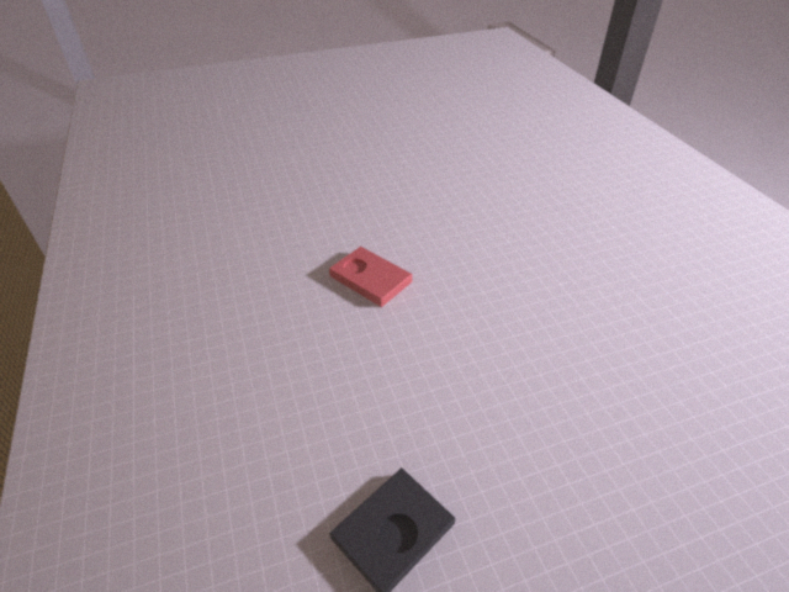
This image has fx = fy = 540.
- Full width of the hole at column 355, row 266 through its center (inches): 1
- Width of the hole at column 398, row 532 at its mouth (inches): 1
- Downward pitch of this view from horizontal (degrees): 44
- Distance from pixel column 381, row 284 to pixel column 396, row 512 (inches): 9
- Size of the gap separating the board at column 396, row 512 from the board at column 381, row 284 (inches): 7
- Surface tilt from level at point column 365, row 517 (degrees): 0
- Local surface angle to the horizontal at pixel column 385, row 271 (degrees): 0
